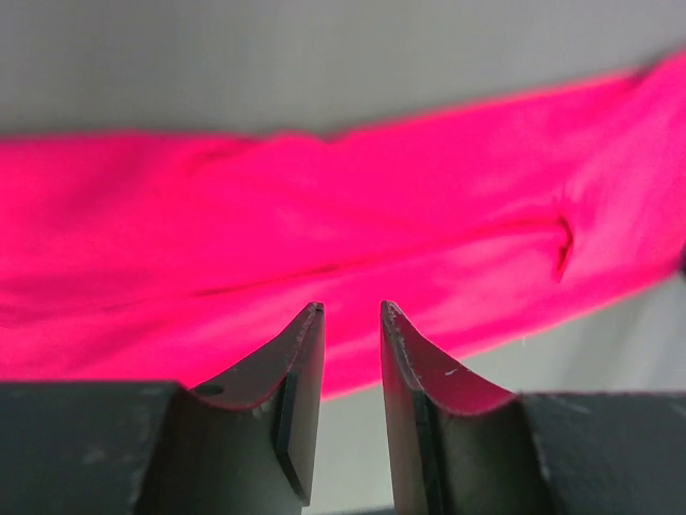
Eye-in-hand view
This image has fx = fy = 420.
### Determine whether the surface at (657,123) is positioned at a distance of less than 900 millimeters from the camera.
Yes.

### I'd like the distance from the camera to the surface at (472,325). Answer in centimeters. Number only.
37.3

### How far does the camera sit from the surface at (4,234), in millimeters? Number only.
211

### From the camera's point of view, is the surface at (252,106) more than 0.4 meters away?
No.

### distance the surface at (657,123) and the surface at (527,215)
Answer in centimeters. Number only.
16.3

